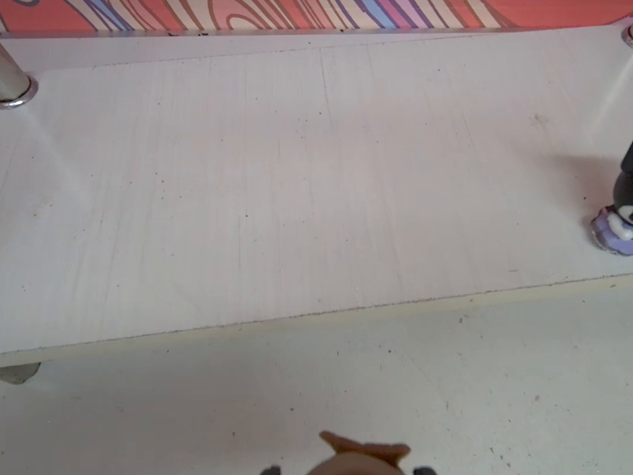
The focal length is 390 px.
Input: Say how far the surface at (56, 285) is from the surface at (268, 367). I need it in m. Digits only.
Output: 0.122
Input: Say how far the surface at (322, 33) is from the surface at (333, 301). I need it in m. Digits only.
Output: 0.349
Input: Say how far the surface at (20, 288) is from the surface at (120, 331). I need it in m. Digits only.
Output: 0.061
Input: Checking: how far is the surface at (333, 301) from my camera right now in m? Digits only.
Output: 0.197
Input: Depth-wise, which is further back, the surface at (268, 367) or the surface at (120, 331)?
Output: surface at (268, 367)
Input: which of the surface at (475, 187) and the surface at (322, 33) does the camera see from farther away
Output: surface at (322, 33)
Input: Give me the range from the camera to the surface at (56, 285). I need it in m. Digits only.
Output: 0.210
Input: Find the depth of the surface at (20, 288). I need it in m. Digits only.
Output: 0.210
